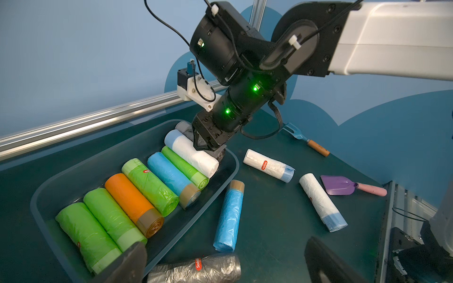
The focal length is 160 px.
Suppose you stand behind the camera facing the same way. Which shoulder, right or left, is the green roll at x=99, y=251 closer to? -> left
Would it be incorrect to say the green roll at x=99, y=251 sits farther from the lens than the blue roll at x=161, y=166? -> yes
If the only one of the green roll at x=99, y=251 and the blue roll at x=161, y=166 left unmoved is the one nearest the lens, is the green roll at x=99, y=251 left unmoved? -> yes
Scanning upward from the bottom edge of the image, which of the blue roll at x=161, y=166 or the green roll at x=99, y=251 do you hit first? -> the green roll
